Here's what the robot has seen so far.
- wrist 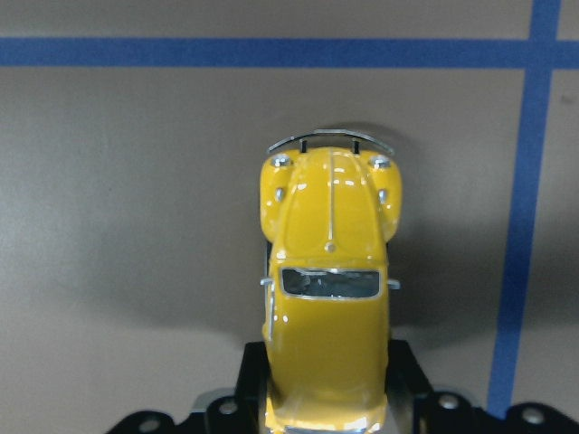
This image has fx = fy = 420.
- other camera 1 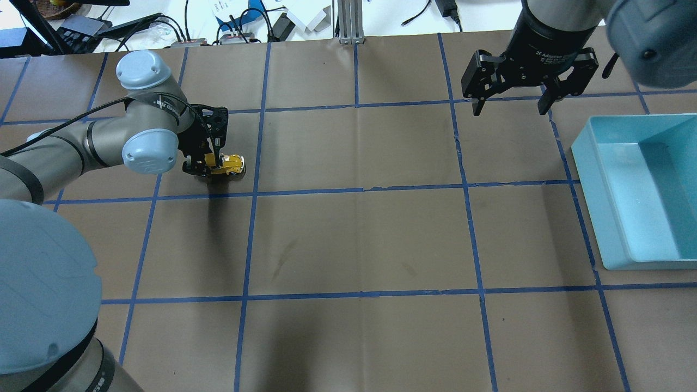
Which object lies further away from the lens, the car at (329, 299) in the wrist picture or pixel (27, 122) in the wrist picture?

pixel (27, 122) in the wrist picture

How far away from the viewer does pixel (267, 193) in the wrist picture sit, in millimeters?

144

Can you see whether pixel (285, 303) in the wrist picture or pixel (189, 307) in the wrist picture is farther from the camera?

pixel (189, 307) in the wrist picture

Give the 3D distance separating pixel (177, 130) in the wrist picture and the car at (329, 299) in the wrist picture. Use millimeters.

88

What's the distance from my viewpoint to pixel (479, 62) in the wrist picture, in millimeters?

152

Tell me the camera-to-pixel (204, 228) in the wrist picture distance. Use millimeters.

175

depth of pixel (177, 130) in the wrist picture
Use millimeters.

164

